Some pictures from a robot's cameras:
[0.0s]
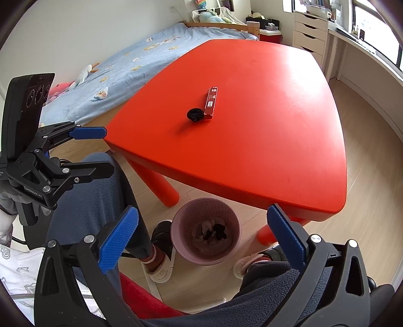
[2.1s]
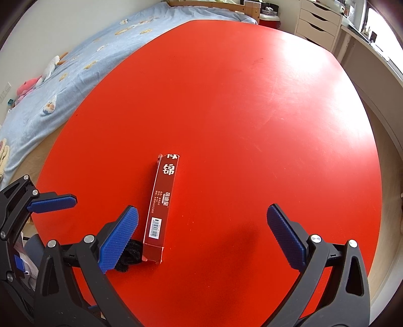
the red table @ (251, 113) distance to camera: 16 cm.
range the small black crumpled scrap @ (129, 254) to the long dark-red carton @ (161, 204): 5 cm.
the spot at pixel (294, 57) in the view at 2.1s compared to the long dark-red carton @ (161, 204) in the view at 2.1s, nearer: The long dark-red carton @ (161, 204) in the view at 2.1s.
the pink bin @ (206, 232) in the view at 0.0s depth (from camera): 58 cm.
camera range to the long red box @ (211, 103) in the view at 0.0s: 28 cm.
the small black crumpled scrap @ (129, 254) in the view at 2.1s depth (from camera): 10 cm.
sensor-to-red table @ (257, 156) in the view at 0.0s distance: 22 cm.
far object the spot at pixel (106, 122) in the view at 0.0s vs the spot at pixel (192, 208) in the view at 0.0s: The spot at pixel (106, 122) in the view at 0.0s.
